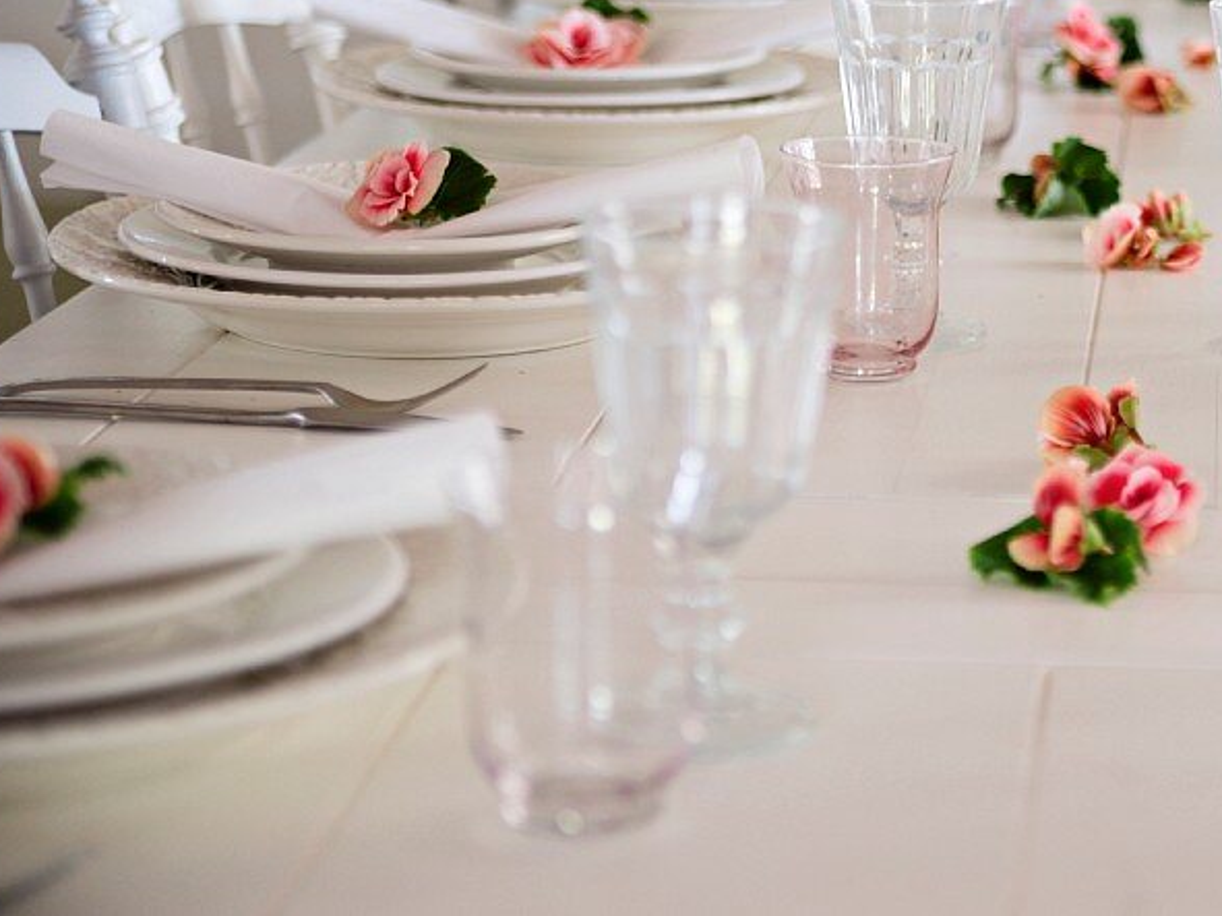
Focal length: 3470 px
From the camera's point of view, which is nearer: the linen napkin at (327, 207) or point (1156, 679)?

point (1156, 679)

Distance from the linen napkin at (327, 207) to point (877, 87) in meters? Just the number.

0.27

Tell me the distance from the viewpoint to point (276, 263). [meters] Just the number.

1.63

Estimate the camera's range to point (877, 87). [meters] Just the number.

1.66

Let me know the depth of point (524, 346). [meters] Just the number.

1.58

